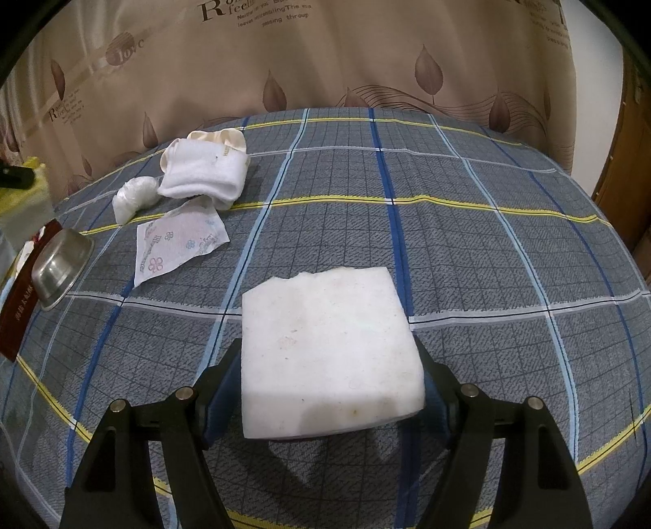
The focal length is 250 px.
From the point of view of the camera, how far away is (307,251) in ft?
0.536

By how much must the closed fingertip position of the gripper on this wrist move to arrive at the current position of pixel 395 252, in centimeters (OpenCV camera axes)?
(4.4, -5.2, 2.7)

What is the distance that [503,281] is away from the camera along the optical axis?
0.133 m

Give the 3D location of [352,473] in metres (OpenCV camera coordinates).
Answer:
(0.011, 0.082, 0.080)

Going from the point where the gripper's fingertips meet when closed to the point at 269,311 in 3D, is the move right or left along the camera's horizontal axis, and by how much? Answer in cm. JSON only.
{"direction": "left", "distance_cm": 2.5}

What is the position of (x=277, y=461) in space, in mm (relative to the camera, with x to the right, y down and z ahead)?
(-20, 80, 85)

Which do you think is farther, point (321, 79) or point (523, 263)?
point (321, 79)

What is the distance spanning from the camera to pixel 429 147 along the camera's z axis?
26.2 centimetres

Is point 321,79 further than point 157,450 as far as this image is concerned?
Yes

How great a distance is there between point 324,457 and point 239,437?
4.0 centimetres

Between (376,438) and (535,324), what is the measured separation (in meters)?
0.115

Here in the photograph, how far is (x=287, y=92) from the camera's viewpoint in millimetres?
330

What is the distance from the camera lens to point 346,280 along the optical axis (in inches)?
4.38

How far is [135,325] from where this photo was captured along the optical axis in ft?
0.442

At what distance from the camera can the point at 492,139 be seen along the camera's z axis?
0.298 metres

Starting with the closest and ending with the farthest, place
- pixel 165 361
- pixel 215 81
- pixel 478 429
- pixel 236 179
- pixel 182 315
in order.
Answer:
pixel 478 429 → pixel 165 361 → pixel 182 315 → pixel 236 179 → pixel 215 81

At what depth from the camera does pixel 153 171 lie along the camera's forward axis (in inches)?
12.48

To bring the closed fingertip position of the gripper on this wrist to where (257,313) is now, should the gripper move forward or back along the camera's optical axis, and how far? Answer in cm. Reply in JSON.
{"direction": "back", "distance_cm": 2.5}

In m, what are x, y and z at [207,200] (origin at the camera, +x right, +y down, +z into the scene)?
(-0.102, -0.066, 0.195)

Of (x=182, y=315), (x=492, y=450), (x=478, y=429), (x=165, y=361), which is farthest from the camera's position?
(x=182, y=315)

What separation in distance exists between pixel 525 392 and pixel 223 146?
0.290 meters

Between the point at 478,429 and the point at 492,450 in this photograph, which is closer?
the point at 478,429

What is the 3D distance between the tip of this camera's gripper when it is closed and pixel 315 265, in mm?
51

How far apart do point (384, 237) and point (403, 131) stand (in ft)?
0.752

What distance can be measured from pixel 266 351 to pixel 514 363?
0.408 ft

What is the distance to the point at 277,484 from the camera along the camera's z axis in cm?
7.7

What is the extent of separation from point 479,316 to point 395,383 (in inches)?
2.91
